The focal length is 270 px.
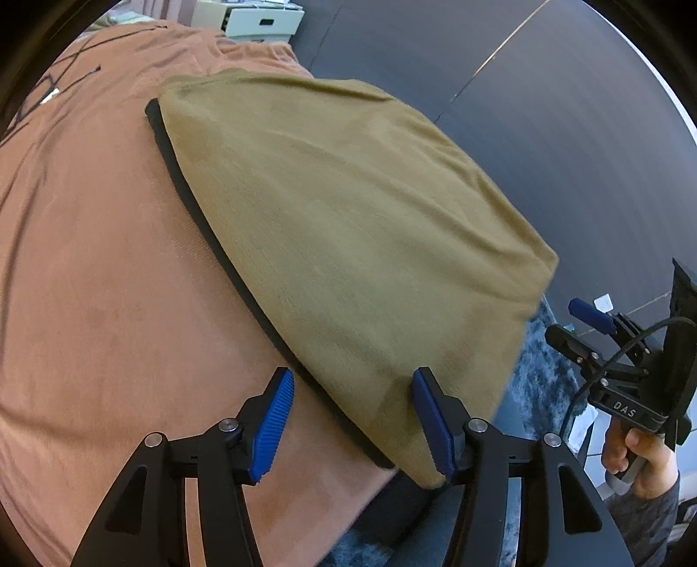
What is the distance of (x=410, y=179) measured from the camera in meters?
0.184

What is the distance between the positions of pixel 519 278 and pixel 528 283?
0.011 meters

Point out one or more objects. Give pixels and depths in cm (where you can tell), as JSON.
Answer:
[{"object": "tan garment", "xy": [348, 227], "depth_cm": 14.6}, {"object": "orange-brown bedspread", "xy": [100, 271]}]

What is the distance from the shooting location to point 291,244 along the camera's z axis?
131 millimetres

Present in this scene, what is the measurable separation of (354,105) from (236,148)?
150 mm

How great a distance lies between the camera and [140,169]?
140 mm

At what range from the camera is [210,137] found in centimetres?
12.9

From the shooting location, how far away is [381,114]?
8.86 inches

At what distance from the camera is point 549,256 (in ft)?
0.675

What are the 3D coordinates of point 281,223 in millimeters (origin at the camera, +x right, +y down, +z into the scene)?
(-35, -40, 133)

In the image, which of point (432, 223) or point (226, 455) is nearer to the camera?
point (226, 455)

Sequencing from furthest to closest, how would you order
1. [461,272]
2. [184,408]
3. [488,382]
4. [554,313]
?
[554,313] → [461,272] → [488,382] → [184,408]

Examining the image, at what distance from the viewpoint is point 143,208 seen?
0.437 ft

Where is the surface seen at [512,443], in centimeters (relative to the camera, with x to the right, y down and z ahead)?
(5.3, 4.6, 6.7)

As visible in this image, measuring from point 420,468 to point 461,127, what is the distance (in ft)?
3.541

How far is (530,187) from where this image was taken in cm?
76.7

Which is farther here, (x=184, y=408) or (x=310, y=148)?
(x=310, y=148)

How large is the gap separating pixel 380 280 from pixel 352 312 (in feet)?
0.084
